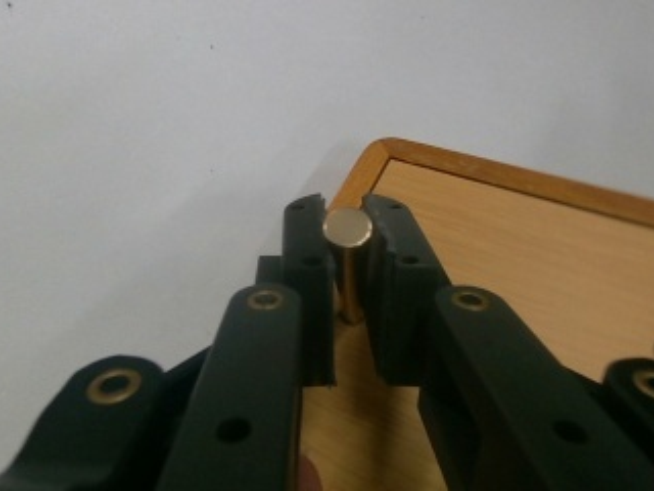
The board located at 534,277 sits 118 mm from the camera.
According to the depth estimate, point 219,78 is 161 mm from the camera.
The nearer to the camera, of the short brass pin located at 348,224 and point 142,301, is the short brass pin located at 348,224.
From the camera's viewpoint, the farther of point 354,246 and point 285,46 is point 285,46.
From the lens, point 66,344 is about 111 mm away.
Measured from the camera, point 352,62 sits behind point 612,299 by 59 mm.
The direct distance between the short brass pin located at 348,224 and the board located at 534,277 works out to 56 mm.
